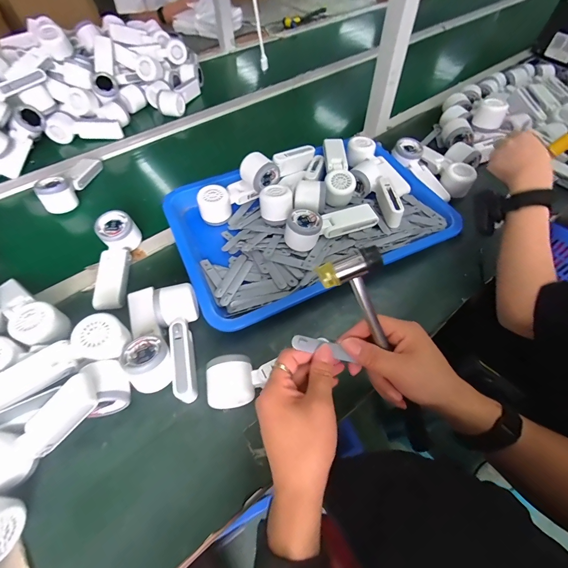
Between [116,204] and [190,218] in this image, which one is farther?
[116,204]

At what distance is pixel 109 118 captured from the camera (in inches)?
31.45

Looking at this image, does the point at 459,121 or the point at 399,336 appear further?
the point at 459,121

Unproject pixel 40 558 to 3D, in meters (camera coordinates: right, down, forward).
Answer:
(-0.260, 0.294, 0.327)

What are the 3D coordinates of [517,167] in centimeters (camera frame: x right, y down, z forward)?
(37.4, -18.6, 48.9)

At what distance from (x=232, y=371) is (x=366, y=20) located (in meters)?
1.608

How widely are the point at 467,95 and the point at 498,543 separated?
90.5 centimetres

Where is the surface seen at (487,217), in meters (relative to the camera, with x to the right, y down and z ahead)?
(0.319, -0.104, 0.479)

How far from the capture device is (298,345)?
0.999 feet

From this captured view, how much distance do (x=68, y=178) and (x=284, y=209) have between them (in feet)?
1.559

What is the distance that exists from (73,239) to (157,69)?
1.772 feet

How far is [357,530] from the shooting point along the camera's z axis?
351 mm

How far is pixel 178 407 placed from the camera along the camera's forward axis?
407mm

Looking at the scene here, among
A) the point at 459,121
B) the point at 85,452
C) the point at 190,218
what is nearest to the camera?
the point at 85,452

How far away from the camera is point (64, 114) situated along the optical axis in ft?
2.536

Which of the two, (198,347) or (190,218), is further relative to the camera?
(190,218)

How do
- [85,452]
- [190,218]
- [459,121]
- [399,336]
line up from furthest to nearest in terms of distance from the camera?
[459,121] → [190,218] → [85,452] → [399,336]

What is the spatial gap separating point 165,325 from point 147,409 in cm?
11.4

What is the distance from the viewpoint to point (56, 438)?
347mm

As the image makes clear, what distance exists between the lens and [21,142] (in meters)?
0.706

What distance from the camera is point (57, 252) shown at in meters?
0.660

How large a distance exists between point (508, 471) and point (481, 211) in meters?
0.367

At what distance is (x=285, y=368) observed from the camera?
0.964 ft
